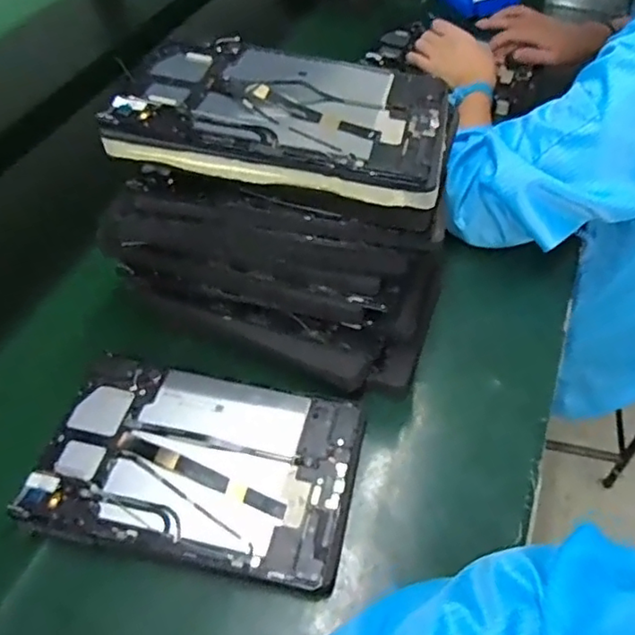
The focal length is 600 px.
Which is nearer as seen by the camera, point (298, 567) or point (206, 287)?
point (298, 567)

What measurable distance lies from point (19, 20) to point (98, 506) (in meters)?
1.26

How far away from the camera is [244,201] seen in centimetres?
47.1

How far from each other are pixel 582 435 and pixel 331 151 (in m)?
1.06

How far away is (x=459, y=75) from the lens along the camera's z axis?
0.78m

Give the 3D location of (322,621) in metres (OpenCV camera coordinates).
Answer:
(0.005, 0.222, 0.456)

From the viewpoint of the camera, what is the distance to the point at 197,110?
0.46 meters

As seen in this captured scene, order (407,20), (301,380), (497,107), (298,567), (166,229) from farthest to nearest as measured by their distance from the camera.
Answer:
1. (407,20)
2. (497,107)
3. (301,380)
4. (166,229)
5. (298,567)

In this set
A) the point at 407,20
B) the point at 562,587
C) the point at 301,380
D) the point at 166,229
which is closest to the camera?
the point at 562,587

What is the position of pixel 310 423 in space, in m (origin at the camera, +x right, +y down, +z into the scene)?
(-0.005, 0.089, 0.521)

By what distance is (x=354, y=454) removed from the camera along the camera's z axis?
512mm

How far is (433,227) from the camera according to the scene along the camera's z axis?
18.17 inches

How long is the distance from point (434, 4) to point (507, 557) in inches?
38.35

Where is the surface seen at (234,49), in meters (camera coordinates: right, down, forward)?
(-0.071, -0.231, 0.513)

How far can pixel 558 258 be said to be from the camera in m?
0.67

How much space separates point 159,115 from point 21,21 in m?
1.16

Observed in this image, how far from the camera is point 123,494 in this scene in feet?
1.61

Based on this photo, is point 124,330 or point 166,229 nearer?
point 166,229

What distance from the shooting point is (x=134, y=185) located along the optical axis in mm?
482

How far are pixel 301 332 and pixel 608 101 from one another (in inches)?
14.23

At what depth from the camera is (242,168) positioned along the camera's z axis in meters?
0.44

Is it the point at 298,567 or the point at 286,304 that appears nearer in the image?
the point at 298,567

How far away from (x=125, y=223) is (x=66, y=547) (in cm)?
25.0
